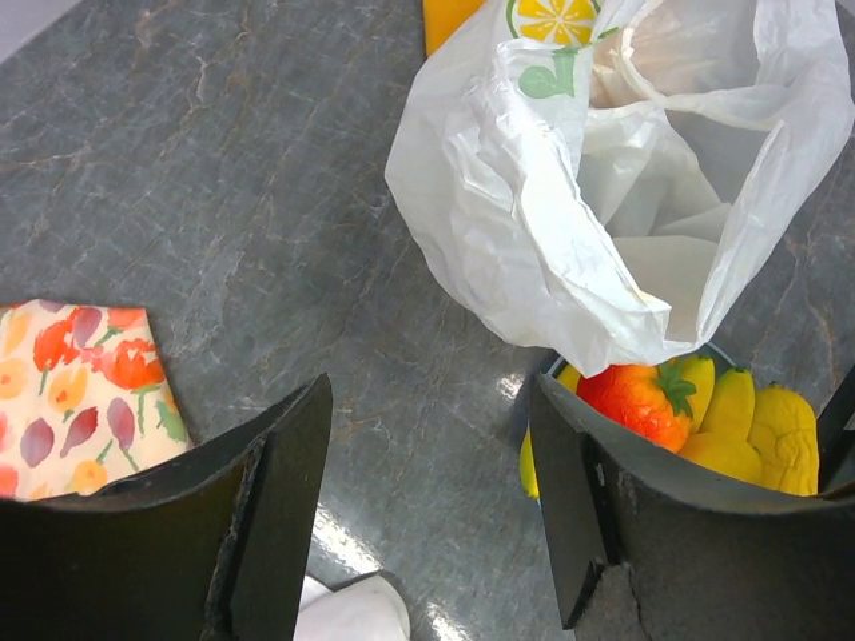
| range to the plastic bag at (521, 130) | 18cm |
| side offset from the gripper to the yellow fruit at (728, 417) | 21cm to the right |
| L/R of the plastic bag w.r.t. gripper | right |
